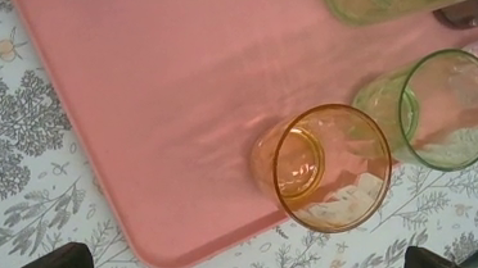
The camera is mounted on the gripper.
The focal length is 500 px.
Operator: Would the left-right distance between the green tumbler at (450,108) and the amber tumbler at (330,166) start shrinking if the green tumbler at (450,108) rolled toward the left of the picture?
[A] yes
[B] no
Robot: A
Operator: Suppose I flip the picture like a mirror. Where does the green tumbler at (450,108) land relative to the amber tumbler at (330,166): right or left?
[A] right
[B] left
Robot: B
